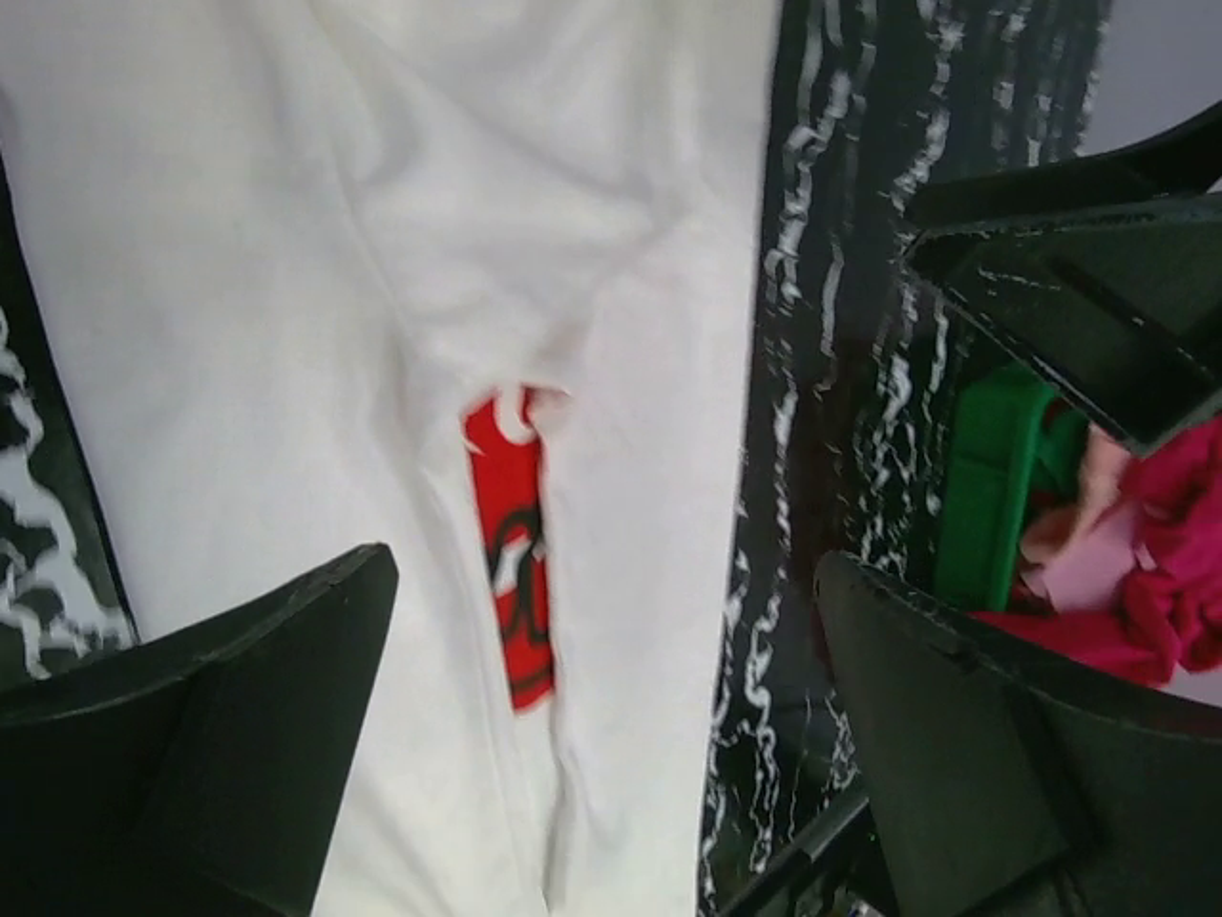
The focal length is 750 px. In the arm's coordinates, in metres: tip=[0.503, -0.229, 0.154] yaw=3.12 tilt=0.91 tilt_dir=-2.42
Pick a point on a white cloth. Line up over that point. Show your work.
White cloth: at (312, 220)
Spot straight below the gripper: (343, 441)
Offset right in the image ~ -0.004 m
Offset up in the image ~ 0.066 m
Image right, in the arm's axes = (cos(yaw), sin(yaw)) = (cos(3.12), sin(3.12)) = (-1.000, 0.022)
Image up, in the arm's axes = (-sin(yaw), cos(yaw)) = (-0.022, -1.000)
Move = offset right * image right + offset up * image up = -0.004 * (-1.000, 0.022) + 0.066 * (-0.022, -1.000) = (0.003, -0.066) m
New position = tip + move = (0.503, -0.229) + (0.003, -0.066) = (0.506, -0.295) m
Distance to move = sqrt(0.003**2 + (-0.066)**2) = 0.066 m
Lined up before the move (within 0.02 m)? 0.066 >= 0.02, so no
